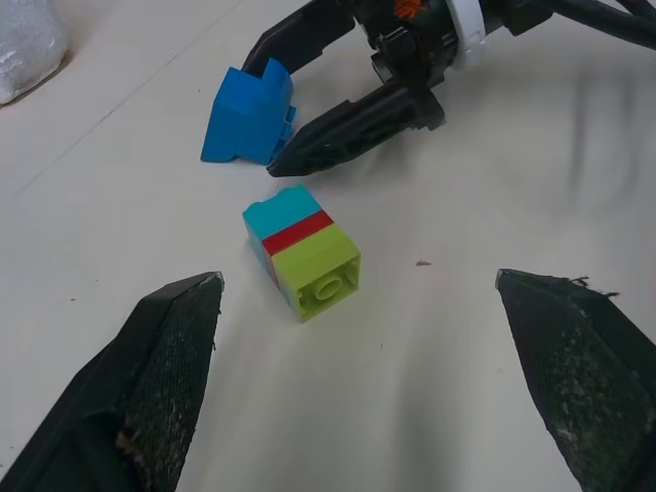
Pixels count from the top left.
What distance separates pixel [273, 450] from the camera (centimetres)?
15.2
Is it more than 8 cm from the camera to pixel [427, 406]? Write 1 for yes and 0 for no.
1
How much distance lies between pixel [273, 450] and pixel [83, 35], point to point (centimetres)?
36.4
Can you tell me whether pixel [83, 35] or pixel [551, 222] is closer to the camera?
pixel [551, 222]
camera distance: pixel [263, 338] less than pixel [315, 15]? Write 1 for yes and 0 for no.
1
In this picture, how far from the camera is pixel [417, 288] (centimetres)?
18.9
